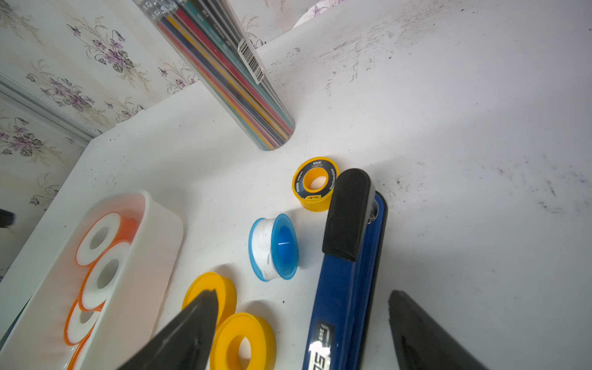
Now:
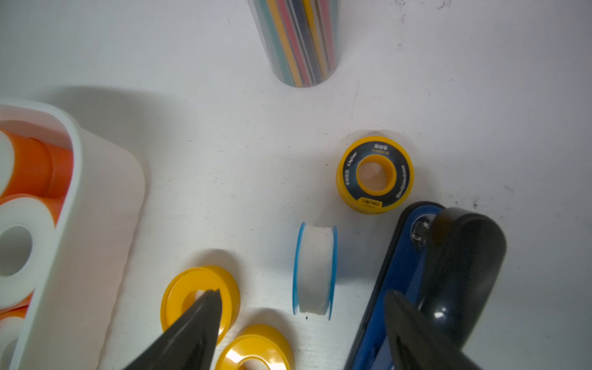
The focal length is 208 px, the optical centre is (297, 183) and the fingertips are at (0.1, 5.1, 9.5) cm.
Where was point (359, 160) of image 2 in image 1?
[304, 174]
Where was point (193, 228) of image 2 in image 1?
[209, 254]
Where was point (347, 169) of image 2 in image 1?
[297, 182]
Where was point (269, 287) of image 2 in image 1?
[256, 284]
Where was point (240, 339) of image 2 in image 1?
[228, 322]
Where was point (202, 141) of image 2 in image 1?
[217, 198]
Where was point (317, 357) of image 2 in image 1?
[293, 334]
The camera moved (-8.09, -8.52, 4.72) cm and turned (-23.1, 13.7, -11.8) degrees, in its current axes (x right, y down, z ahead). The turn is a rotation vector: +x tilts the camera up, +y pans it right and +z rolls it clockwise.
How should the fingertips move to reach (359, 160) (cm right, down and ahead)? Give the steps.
In image 1: (304, 174)
Lens distortion: small
Without the rotation = (304, 174) rotated by (23.1, -13.7, 11.8) degrees = (263, 79)
Parallax in x = 263 − 359 = -96 px
Pixels from centre = 263 − 297 = -34 px
Depth = (focal length × move right − pixels from centre × move ahead) ÷ parallax = (208 × (-8.09) − (-34) × 4.72) ÷ (-96) = (-1682.72 − (-160.48)) ÷ (-96) = -1522.24 ÷ (-96) = 15.9 cm
Right of the camera = (x − centre x) × depth ÷ focal length = (359 − 297) × 15.9 ÷ 208 = 4.7 cm
Down from the camera = (y − centre y) × depth ÷ focal length = (160 − 183) × 15.9 ÷ 208 = -1.8 cm
From the fingertips = (right, down, depth) − fingertips = (4.7, -1.8, 15.9) − (0.1, 5.1, 9.5) = (4.6, -6.9, 6.4) cm
Would closing now pinch that exact spot? no
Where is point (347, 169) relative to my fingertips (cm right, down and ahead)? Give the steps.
In image 1: (297, 182)
Lens distortion: small
Without the rotation = (297, 182) rotated by (23.1, -13.7, 11.8) degrees = (253, 86)
Parallax in x = 253 − 347 = -94 px
Pixels from centre = 253 − 297 = -44 px
Depth = (focal length × move right − pixels from centre × move ahead) ÷ parallax = (208 × (-8.09) − (-44) × 4.72) ÷ (-94) = (-1682.72 − (-207.68)) ÷ (-94) = -1475.04 ÷ (-94) = 15.7 cm
Right of the camera = (x − centre x) × depth ÷ focal length = (347 − 297) × 15.7 ÷ 208 = 3.8 cm
Down from the camera = (y − centre y) × depth ÷ focal length = (169 − 183) × 15.7 ÷ 208 = -1.1 cm
From the fingertips = (right, down, depth) − fingertips = (3.8, -1.1, 15.7) − (0.1, 5.1, 9.5) = (3.7, -6.2, 6.2) cm
Would closing now pinch that exact spot? no
